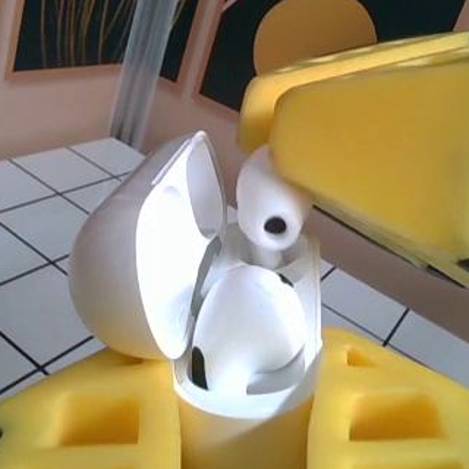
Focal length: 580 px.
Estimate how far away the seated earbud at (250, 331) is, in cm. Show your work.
Real span ≈ 1.4 cm
Opposite edges: (196, 323), (303, 339)
Apparent span = √((303 - 196)² + (339 - 323)²) = 108 px
Distance from the camera = focal length × real span / apparent span = 580 × 1.4 / 108 = 7.5 cm
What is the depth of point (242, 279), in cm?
7.6
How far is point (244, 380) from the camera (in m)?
0.076
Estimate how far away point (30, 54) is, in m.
0.726
